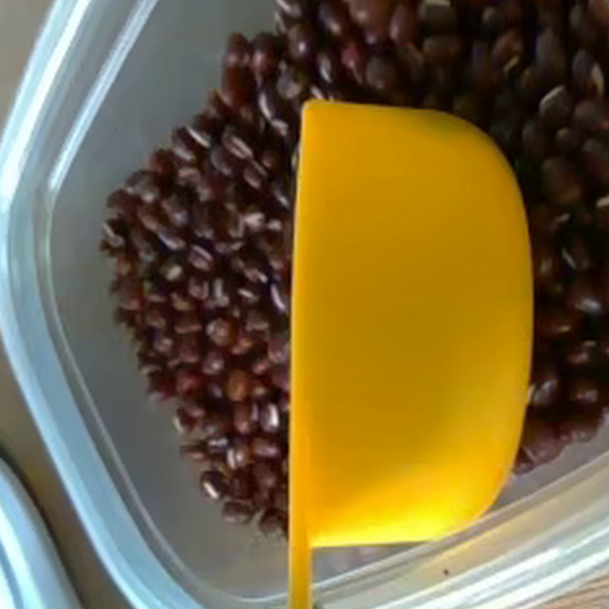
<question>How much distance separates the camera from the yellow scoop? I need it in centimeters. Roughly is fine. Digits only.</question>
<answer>11</answer>
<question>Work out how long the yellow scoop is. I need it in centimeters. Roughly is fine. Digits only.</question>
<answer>6</answer>
